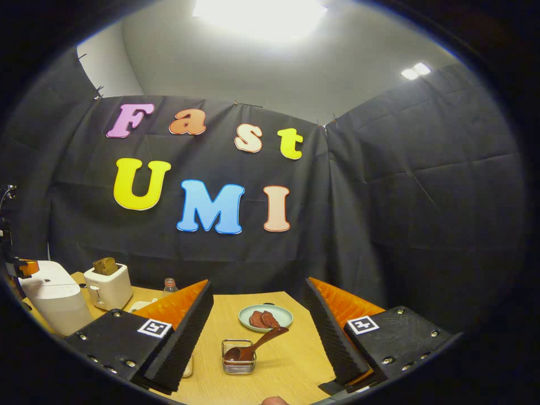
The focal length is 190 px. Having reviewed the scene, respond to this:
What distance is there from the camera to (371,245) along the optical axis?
2.694 ft

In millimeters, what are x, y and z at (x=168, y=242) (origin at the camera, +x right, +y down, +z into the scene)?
(-494, 221, 767)

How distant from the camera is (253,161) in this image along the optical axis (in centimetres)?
100.1

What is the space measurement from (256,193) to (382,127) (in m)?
0.87

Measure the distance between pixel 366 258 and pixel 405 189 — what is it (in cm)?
43.9

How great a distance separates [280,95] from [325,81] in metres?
0.69

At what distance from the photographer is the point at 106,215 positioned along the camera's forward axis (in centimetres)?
64.8

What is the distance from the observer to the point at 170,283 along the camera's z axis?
394mm

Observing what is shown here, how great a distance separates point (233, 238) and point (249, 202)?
0.23 meters

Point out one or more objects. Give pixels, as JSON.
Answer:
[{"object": "small wire chopstick holder", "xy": [239, 360]}, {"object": "wooden spoon", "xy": [258, 343]}, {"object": "cooker", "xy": [55, 297]}]

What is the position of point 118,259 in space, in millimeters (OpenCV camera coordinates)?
(-773, 332, 640)

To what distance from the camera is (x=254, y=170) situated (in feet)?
3.25

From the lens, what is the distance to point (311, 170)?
1115mm

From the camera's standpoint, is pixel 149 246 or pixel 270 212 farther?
pixel 270 212

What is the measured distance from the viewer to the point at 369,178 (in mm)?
887

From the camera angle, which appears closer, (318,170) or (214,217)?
(214,217)

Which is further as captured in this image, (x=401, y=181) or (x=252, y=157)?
(x=252, y=157)

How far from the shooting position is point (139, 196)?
74.7 cm
